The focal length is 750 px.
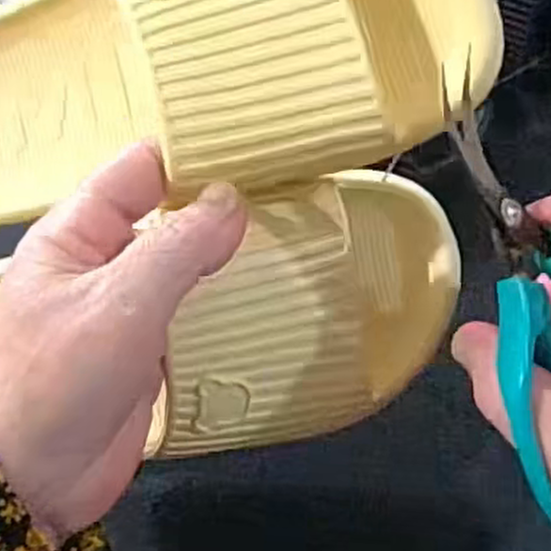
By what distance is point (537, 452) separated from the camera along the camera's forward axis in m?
0.221

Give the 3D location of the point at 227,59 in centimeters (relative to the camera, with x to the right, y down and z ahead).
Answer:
(-1.5, -6.7, 22.9)

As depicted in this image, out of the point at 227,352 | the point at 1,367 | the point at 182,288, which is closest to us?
the point at 1,367

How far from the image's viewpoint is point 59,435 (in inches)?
7.46

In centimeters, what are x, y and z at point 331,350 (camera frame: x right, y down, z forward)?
(2.0, 2.7, 27.9)

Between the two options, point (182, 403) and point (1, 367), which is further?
point (182, 403)

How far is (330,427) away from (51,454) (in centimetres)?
13.3

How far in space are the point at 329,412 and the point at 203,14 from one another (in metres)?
0.153

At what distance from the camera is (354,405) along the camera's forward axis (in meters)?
0.293

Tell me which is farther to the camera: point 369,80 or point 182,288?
point 369,80

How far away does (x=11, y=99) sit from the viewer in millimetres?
295

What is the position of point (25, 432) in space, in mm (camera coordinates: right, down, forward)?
(-60, 37, 182)

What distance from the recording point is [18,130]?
0.976 ft

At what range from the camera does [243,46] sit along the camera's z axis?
0.754ft

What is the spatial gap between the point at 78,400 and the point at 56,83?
0.150 meters

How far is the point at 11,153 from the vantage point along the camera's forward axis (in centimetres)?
30.0

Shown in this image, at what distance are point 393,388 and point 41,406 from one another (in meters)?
0.153

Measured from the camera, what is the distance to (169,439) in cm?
27.6

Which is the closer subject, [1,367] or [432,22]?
[1,367]

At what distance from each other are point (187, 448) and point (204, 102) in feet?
0.426

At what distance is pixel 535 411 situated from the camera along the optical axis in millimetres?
222

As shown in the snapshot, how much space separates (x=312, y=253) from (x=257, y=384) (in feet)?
0.167

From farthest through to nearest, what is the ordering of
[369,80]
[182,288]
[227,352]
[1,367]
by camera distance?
[227,352] > [369,80] > [182,288] > [1,367]
